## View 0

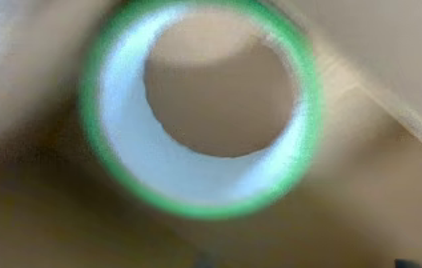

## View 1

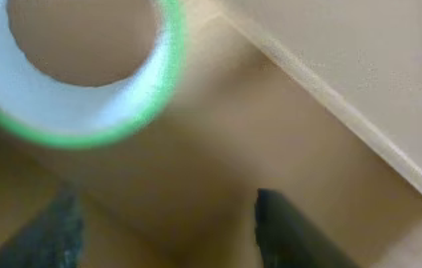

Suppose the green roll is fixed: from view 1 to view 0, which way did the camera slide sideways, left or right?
left
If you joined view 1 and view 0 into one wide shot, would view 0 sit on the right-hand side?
no
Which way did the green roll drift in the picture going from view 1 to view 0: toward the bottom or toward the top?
toward the bottom
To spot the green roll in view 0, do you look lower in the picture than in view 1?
yes
